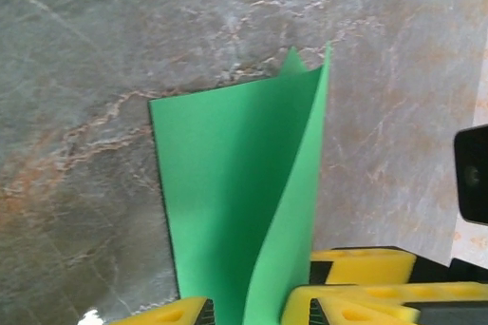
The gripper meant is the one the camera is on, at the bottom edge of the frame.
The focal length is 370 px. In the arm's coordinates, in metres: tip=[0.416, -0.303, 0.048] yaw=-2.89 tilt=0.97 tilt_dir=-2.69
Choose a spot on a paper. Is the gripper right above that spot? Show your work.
Paper: pixel (238, 145)
Spot straight below the gripper: (177, 276)
Error right in the image ≈ 0.029 m
Error up in the image ≈ 0.034 m
Image right, in the arm's axes = (cos(yaw), sin(yaw)) = (cos(-2.89), sin(-2.89)) = (-0.969, -0.249)
Image up, in the arm's axes = (-sin(yaw), cos(yaw)) = (0.249, -0.969)
Move = error right · image right + error up · image up = 0.029 · (-0.969, -0.249) + 0.034 · (0.249, -0.969) = (-0.020, -0.040) m
Goal = tip + move = (0.416, -0.303) + (-0.020, -0.040) = (0.396, -0.343) m
Distance to move = √((-0.020)² + (-0.040)²) = 0.045 m
Lined up (within 0.02 m)? 0.045 ≥ 0.02, so no
